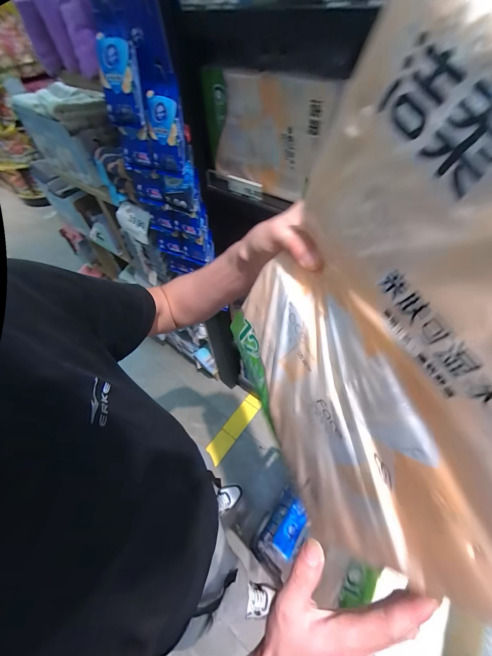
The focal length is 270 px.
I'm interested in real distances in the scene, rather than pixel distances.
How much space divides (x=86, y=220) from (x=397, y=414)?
1.433 metres

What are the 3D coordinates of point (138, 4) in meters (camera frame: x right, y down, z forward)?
(-0.173, -0.518, 0.424)

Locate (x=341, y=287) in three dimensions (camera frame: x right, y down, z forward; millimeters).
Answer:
(69, -30, 193)

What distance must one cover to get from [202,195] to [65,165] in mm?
737

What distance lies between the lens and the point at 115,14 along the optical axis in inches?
17.93

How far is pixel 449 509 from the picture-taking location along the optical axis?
5.61 inches

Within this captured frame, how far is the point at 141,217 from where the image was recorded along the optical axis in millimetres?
839

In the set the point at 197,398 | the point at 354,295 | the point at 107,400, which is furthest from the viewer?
the point at 197,398

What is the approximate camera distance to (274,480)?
124.4 cm

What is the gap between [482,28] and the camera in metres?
0.092

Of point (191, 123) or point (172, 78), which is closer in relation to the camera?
point (172, 78)

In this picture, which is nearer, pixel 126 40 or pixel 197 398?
pixel 126 40

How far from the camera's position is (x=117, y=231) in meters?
1.057

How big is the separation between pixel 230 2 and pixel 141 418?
60.2 centimetres

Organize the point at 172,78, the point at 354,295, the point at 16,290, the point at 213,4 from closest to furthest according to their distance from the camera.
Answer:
the point at 354,295 → the point at 16,290 → the point at 213,4 → the point at 172,78

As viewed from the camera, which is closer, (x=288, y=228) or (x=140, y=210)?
(x=288, y=228)

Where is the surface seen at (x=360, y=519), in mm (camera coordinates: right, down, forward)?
(94, 158, 218)

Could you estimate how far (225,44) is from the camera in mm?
447

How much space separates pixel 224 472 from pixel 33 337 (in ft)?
4.322

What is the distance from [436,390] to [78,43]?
86.8cm

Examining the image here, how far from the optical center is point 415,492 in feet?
0.523

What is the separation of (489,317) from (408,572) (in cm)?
18.3

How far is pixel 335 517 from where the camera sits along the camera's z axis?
0.255 meters
